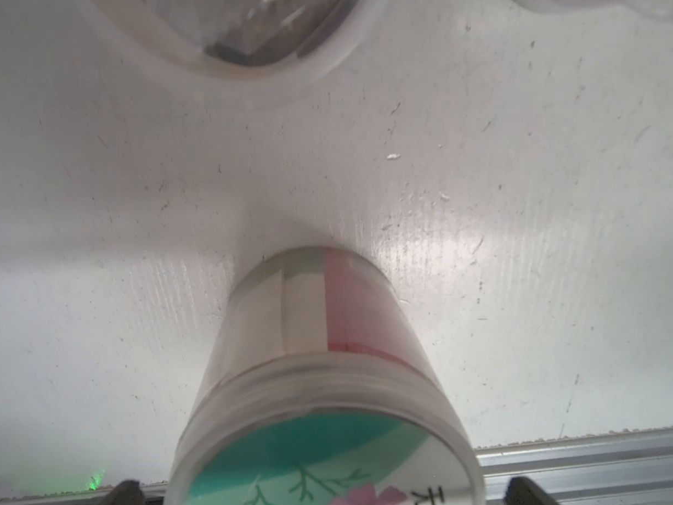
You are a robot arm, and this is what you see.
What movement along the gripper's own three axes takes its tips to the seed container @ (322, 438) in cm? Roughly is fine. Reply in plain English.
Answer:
Estimate: 0 centimetres to the right, 2 centimetres up and 0 centimetres back.
